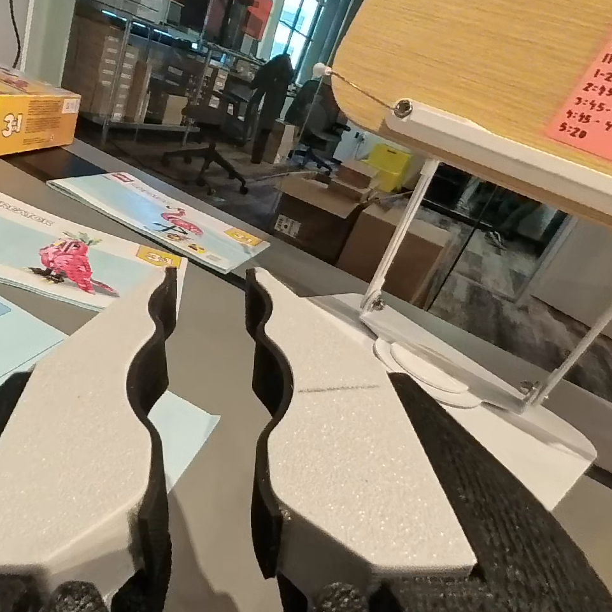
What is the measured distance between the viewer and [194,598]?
0.560ft

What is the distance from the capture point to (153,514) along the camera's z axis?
69 millimetres

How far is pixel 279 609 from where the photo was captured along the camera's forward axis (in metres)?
0.183

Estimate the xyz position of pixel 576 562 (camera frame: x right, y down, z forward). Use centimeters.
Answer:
(3.2, 3.2, 7.1)

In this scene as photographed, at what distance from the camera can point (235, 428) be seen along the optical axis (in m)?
0.260

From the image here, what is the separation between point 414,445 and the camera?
84 millimetres

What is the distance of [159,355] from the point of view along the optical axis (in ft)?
0.327

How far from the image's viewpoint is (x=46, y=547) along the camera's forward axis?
0.060 metres

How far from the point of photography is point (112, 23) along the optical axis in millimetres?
3361

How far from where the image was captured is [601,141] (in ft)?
1.107
